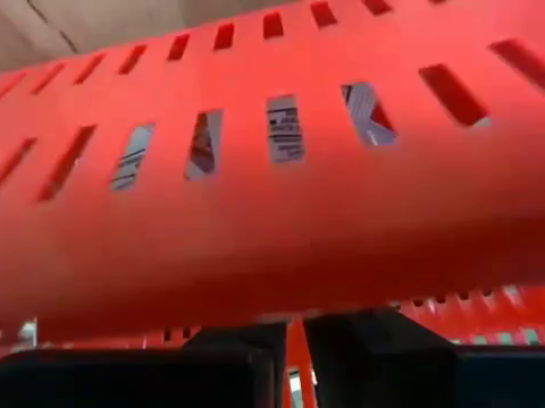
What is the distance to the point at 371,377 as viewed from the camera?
0.182 ft

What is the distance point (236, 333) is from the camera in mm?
62

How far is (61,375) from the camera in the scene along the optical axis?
3.4cm

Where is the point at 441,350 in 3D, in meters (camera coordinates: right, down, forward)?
(0.017, 0.015, 0.038)

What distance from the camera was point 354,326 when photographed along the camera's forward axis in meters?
0.065

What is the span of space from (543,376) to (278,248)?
0.028 metres

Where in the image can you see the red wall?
(266, 227)

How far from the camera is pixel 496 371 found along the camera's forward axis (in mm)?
36

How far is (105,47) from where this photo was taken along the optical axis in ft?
0.221

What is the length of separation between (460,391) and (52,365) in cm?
4.0

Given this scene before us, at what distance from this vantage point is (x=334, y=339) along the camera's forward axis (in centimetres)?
7.2

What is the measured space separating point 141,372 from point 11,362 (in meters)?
0.012

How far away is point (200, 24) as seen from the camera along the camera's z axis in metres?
0.069

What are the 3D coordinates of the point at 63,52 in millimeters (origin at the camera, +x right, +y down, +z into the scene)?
(-38, -28, 66)
